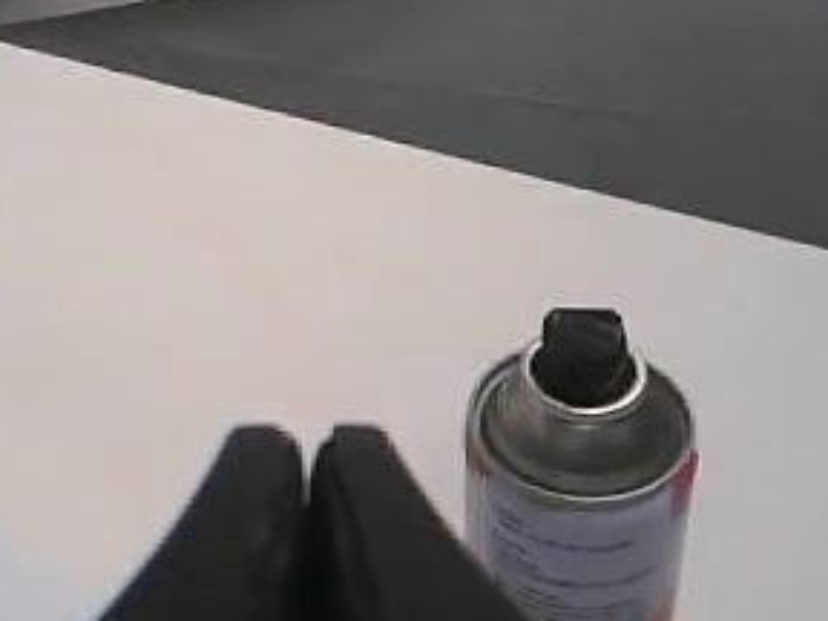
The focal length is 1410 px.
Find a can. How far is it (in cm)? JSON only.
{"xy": [590, 536], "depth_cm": 36.8}
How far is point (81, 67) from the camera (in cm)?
85.4
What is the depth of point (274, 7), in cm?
111.9
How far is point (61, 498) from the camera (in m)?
0.565
